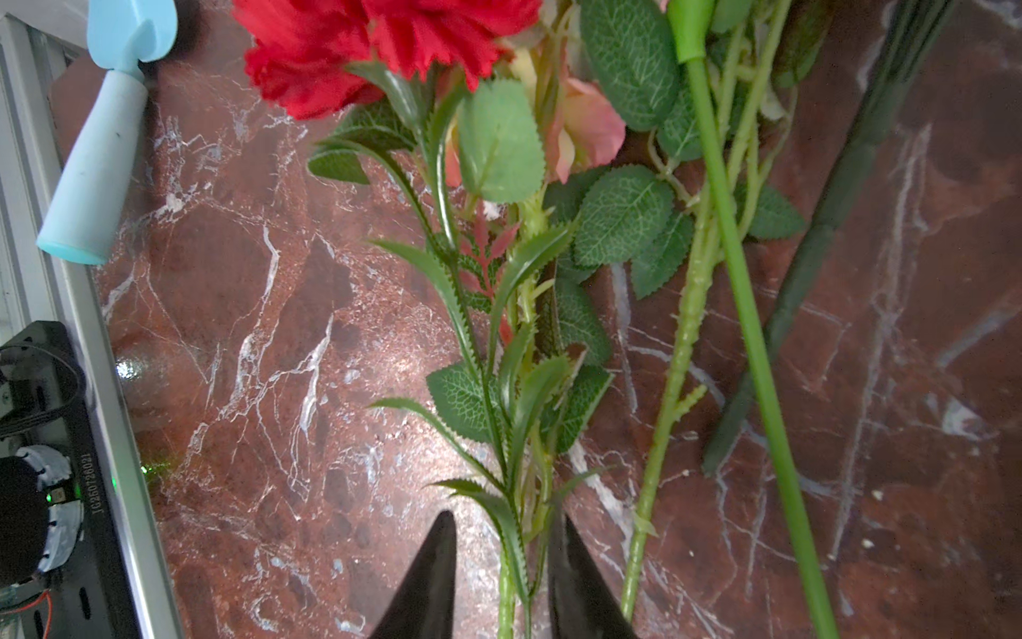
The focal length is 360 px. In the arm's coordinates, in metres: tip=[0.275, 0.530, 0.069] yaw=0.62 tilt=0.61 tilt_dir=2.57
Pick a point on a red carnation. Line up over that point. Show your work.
Red carnation: pixel (386, 44)
Where the gripper would land: (534, 467)
Gap right in the picture ≈ -0.015 m
Gap up in the picture ≈ 0.101 m
Picture right, in the arm's axes = (cos(yaw), sin(yaw)) = (cos(0.62), sin(0.62)) = (0.814, 0.581)
Picture up, in the arm's axes = (-sin(yaw), cos(yaw)) = (-0.581, 0.814)
Move = gap right × picture right + gap up × picture up = -0.015 × (0.814, 0.581) + 0.101 × (-0.581, 0.814) = (-0.071, 0.073) m
New position = tip + move = (0.275, 0.530) + (-0.071, 0.073) = (0.204, 0.603) m
Distance to move = √((-0.071)² + 0.073²) = 0.102 m
Lined up before moving (within 0.02 m)? 0.102 ≥ 0.02, so no
